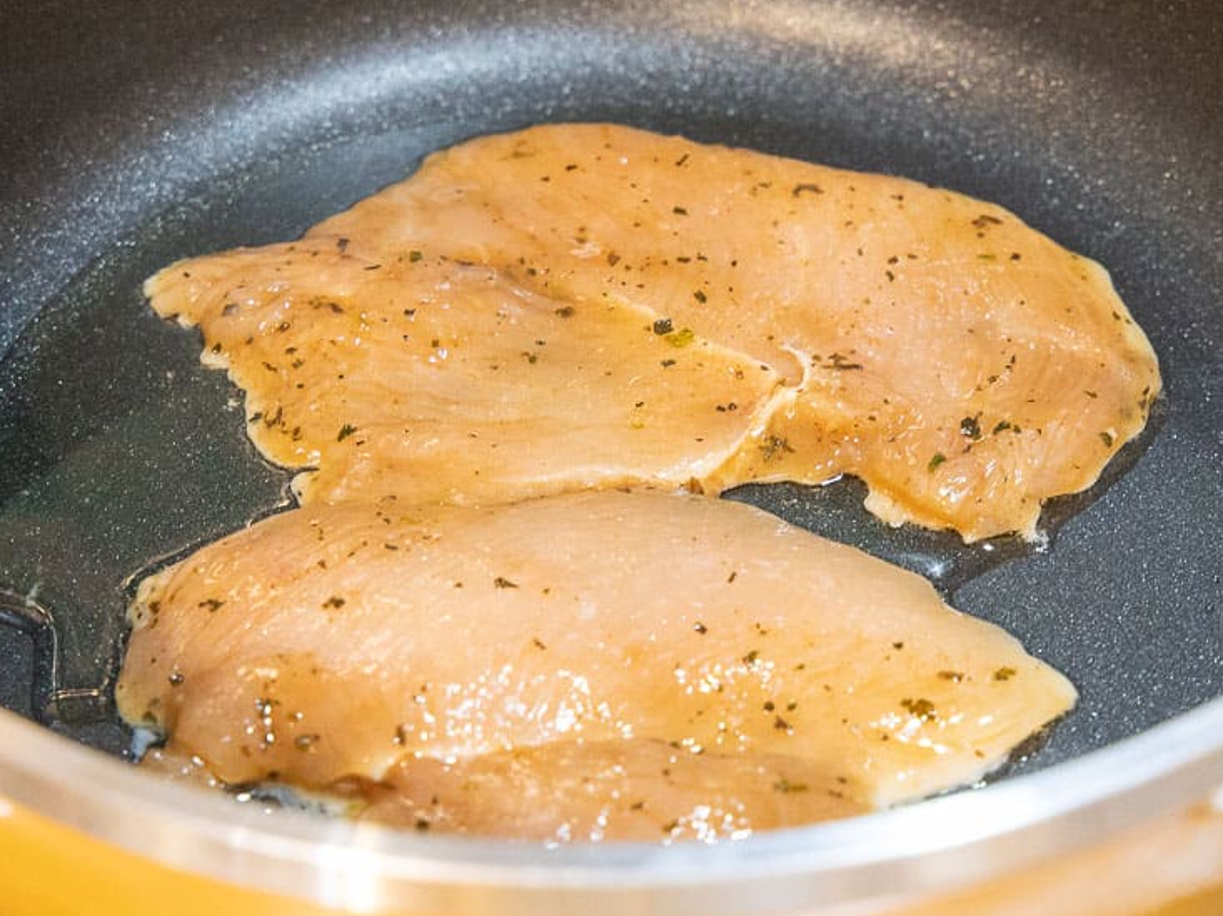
Q: How far is the chicken breast fillet seen at (678, 334) from the raw chicken cutlet seen at (574, 668)? Tell me briefly.
A: About 3.1 in, straight-line.
Q: What's the range from the camera to the chicken breast fillet seen at (678, 334)? Tell me briefly.
A: About 18.0 in from the camera.
Q: Camera distance of pixel (981, 709)? Tell me briefly.
A: About 15.9 in.
